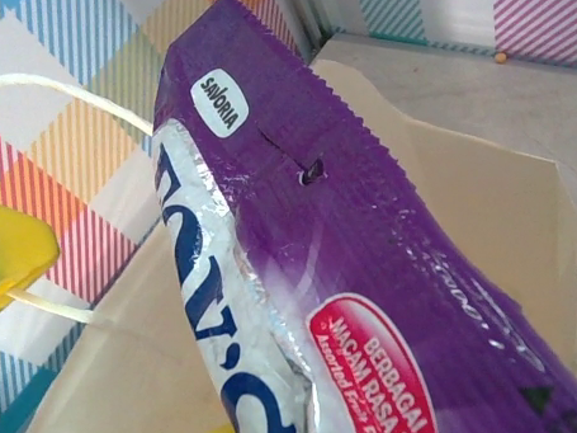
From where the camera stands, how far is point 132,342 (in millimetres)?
199

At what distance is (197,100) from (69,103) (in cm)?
45.6

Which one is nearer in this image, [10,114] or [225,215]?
[225,215]

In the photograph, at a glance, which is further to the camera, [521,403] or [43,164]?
[43,164]

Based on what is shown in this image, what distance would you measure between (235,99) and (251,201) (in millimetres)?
25

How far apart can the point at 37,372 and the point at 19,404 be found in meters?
0.04

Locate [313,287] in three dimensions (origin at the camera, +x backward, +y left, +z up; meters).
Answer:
(-0.066, -0.003, -0.010)

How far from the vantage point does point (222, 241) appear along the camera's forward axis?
7.9 centimetres

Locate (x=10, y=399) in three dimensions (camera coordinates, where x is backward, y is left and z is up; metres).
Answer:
(-0.553, 0.310, -0.204)

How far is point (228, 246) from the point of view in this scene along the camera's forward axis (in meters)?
0.08

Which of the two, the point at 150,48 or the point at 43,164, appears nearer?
the point at 43,164

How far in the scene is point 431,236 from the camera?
0.06m

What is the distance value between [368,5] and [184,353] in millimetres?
538

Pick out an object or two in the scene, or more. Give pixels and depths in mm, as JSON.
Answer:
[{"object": "purple packet", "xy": [417, 325], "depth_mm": 57}]

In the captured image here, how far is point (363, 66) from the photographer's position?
613mm

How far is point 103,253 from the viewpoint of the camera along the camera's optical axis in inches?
22.98

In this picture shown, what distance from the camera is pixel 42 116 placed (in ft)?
1.60

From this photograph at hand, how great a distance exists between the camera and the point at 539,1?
1.565ft
